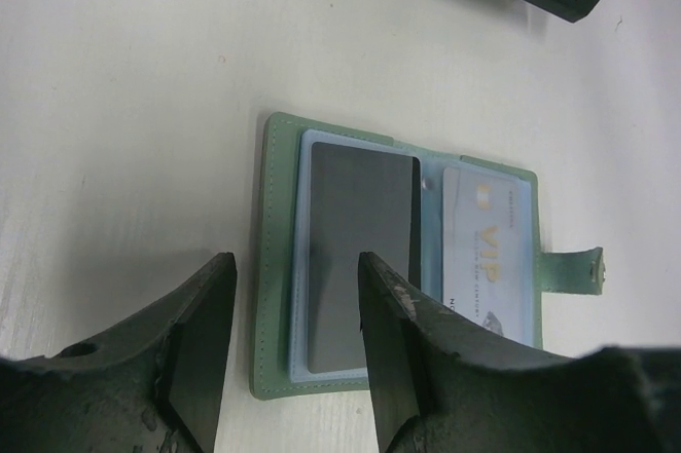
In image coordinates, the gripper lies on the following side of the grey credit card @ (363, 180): left.
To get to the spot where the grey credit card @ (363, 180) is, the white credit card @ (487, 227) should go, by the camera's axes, 6.1cm left, 2.0cm up and 2.9cm back.
